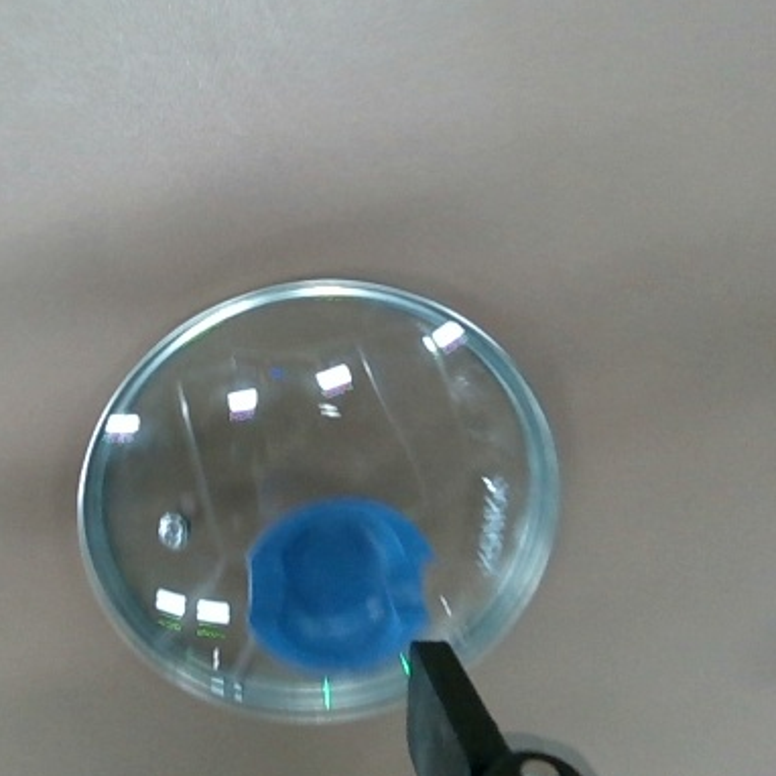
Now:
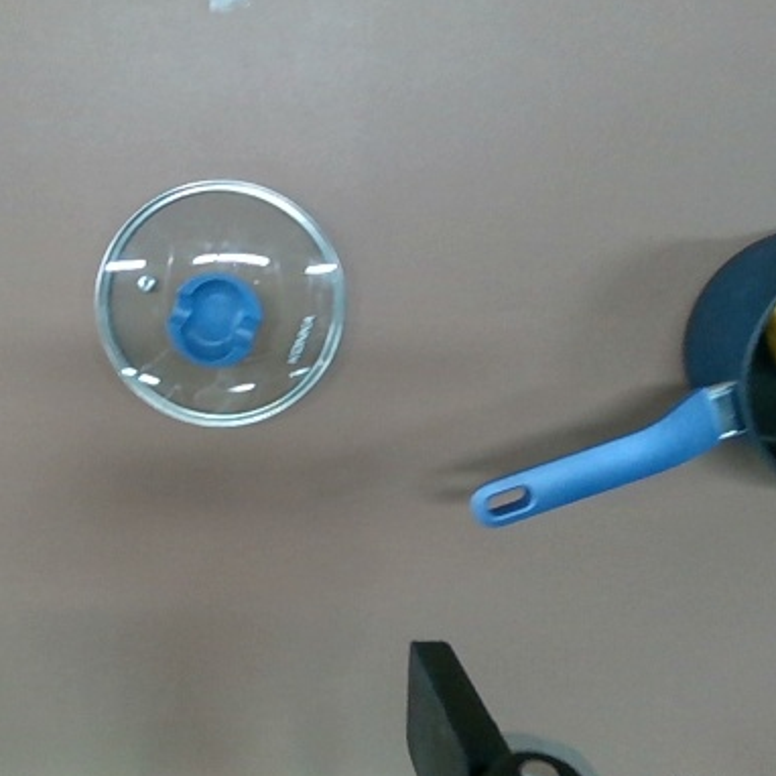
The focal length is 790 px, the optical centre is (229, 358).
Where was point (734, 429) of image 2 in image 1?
out of view
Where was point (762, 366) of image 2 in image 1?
out of view
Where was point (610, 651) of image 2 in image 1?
out of view
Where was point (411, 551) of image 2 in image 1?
[764, 767]
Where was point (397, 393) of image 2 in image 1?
[677, 538]
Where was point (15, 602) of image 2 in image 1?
out of view
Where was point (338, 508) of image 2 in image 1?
[621, 745]
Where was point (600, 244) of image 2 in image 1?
out of view
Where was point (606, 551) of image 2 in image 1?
out of view
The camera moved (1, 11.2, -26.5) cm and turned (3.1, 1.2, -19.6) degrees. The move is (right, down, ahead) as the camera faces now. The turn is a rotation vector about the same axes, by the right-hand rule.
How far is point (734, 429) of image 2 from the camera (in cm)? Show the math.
Same point in image 1: out of view, so can't triangulate
Estimated depth: about 48.5 cm
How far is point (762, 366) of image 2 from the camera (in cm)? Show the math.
Same point in image 1: out of view, so can't triangulate
Estimated depth: about 54.3 cm
